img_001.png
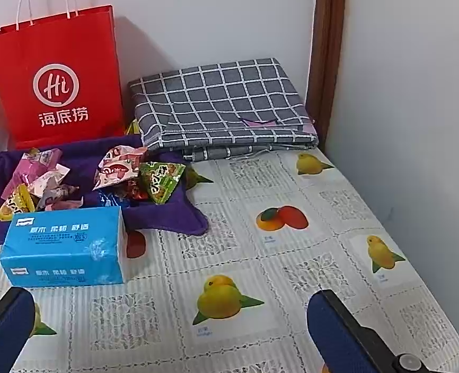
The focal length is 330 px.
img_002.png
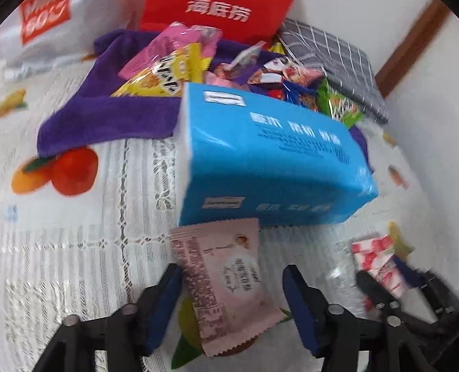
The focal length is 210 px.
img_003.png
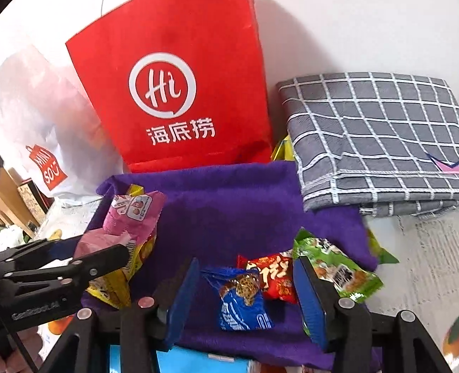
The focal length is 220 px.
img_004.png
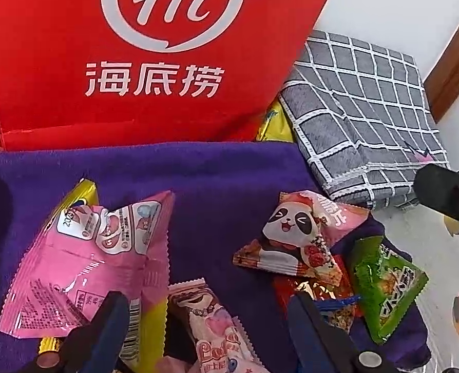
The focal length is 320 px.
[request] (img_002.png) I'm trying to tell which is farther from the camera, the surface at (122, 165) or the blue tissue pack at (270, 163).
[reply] The surface at (122, 165)
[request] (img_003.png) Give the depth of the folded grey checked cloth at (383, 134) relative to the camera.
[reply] Roughly 23 cm
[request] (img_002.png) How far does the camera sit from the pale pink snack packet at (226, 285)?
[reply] Roughly 10 cm
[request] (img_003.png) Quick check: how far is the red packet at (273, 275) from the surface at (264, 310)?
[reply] Roughly 3 cm
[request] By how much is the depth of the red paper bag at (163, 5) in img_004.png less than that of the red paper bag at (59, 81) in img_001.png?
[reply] 33 cm
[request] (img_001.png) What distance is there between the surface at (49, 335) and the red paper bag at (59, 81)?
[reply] Roughly 41 cm
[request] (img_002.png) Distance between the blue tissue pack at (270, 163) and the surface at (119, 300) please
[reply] Roughly 11 cm
